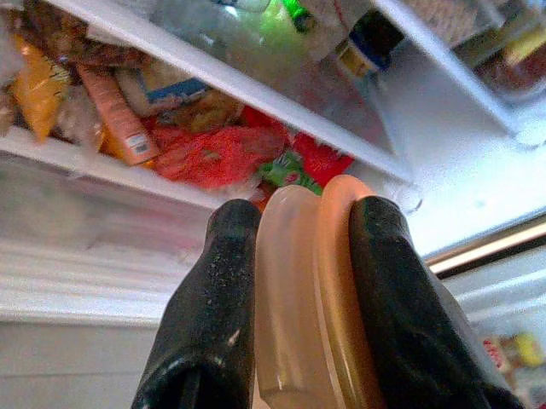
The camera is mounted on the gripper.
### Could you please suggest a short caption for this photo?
A gripper with dark fingers holds a pale, orange-edged item in front of shelves full of packaged goods.

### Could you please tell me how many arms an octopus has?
An octopus has eight arms.

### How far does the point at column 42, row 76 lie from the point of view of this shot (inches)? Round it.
Approx. 16 in

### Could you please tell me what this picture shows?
It shows two dark gripper fingers holding a translucent, orange-edged object inside what looks like an open refrigerator, with colorful bags and packages on its white shelves.

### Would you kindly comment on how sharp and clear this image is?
The image is rather grainy and soft, with little fine detail visible on the packages in the background.

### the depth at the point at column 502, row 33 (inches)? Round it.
Approx. 15 in

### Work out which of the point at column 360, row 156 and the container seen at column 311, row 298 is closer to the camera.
The container seen at column 311, row 298

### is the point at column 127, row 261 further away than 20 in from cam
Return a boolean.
True

